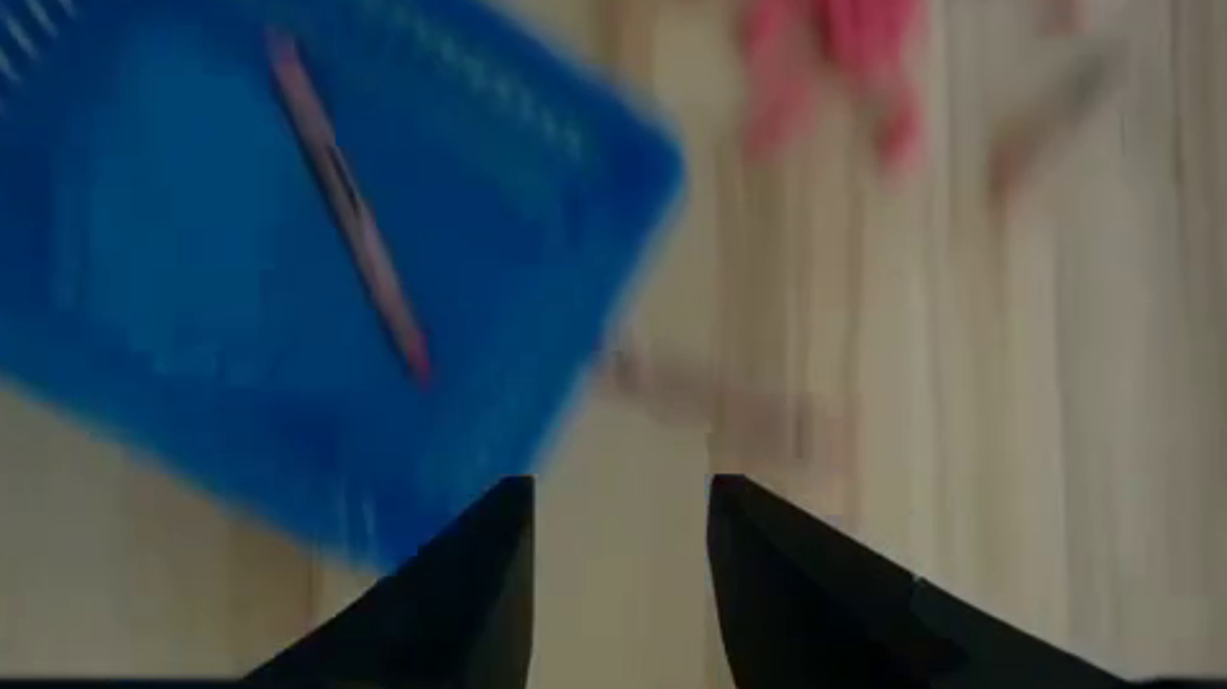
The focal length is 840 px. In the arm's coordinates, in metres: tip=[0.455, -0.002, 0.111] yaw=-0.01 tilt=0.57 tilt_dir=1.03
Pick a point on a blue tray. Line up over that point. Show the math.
Blue tray: at (14, 157)
Going straight down, the gripper lands at: (453, 489)
Error right in the image ~ -0.107 m
Error up in the image ~ 0.076 m
Image right, in the arm's axes = (cos(yaw), sin(yaw)) = (cos(-0.01), sin(-0.01)) = (1.000, -0.010)
Image up, in the arm's axes = (-sin(yaw), cos(yaw)) = (0.010, 1.000)
Move = error right * image right + error up * image up = -0.107 * (1.000, -0.010) + 0.076 * (0.010, 1.000) = (-0.106, 0.077) m
New position = tip + move = (0.455, -0.002) + (-0.106, 0.077) = (0.349, 0.075) m
Length of the move = sqrt((-0.106)**2 + 0.077**2) = 0.131 m
Lined up to begin with (within 0.02 m)? 0.131 >= 0.02, so no
